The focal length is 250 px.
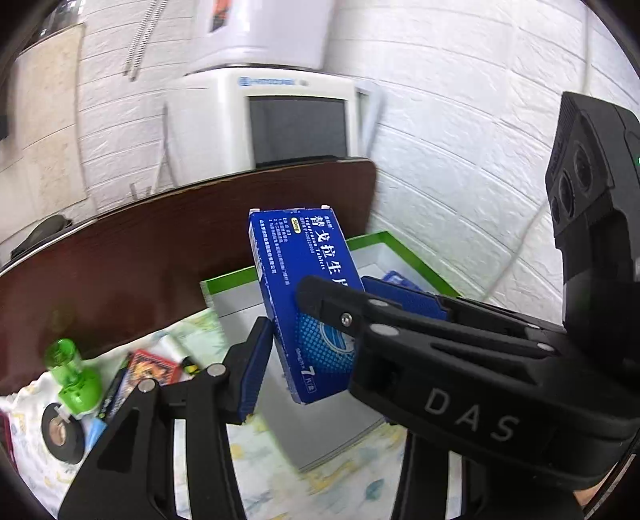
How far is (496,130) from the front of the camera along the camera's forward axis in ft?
0.708

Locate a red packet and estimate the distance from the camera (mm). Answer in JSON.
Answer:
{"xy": [154, 368], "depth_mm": 198}

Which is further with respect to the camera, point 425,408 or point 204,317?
point 204,317

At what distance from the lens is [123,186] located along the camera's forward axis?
19.98 inches

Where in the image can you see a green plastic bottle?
(72, 380)

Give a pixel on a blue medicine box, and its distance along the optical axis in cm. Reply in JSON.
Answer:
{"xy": [283, 260], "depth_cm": 12.9}

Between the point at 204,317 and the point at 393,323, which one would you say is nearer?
the point at 393,323

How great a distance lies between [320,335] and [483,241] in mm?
293

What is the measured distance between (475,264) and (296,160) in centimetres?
29.0

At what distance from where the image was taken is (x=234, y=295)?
0.276 metres

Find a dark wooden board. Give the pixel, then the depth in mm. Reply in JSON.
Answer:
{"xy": [160, 256], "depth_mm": 196}

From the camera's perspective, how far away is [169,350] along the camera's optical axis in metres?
0.223

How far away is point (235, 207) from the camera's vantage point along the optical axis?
0.746ft

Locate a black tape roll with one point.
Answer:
(62, 432)

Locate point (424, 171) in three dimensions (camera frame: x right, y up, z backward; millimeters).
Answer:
(152, 133, -321)

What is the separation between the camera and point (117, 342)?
0.196 metres

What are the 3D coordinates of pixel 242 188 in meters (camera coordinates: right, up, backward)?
(-0.076, 0.071, -0.221)

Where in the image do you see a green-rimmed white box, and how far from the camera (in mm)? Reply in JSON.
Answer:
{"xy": [228, 280], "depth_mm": 256}

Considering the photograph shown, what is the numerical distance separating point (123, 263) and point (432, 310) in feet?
0.800

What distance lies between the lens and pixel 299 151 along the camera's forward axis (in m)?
0.293

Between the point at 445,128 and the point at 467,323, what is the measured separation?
28.5 centimetres

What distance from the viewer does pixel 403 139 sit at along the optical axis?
323 millimetres

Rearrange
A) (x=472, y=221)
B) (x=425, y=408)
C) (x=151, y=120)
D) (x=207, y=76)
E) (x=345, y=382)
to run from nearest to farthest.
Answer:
(x=425, y=408) → (x=345, y=382) → (x=207, y=76) → (x=472, y=221) → (x=151, y=120)
